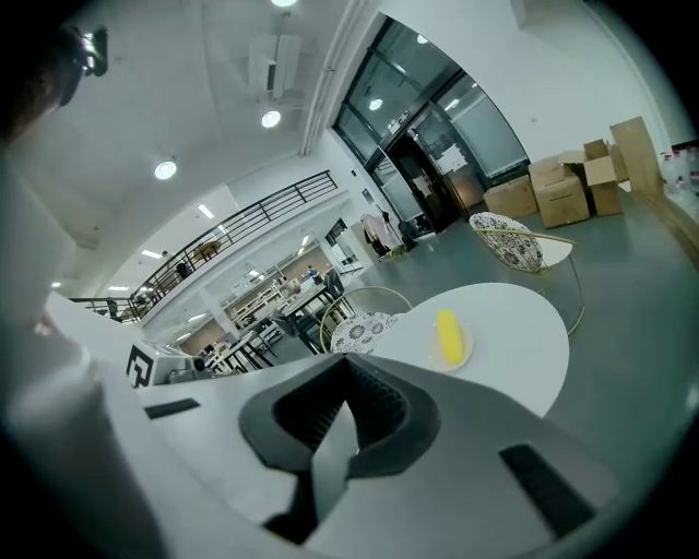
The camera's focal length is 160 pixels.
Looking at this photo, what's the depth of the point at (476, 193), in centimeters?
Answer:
around 266.2 cm
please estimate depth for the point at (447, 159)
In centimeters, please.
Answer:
around 273.2 cm
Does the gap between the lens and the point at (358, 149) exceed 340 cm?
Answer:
yes
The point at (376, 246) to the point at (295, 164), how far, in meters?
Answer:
around 3.788 m
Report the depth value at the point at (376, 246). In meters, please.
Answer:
around 4.923 m
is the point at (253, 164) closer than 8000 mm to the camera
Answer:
yes
